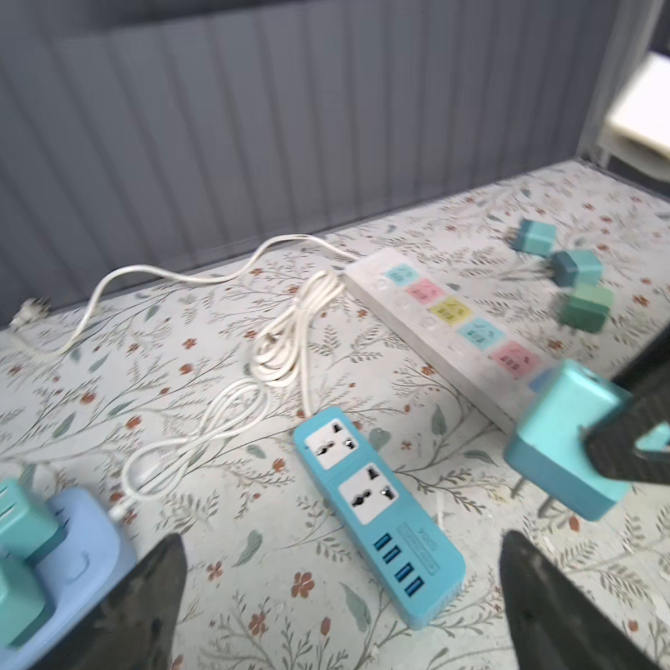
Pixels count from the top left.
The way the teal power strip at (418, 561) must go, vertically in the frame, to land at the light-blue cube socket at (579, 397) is up.
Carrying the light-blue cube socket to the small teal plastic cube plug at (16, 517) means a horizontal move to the left in the frame.
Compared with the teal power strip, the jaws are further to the left in the image.
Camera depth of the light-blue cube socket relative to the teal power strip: closer.
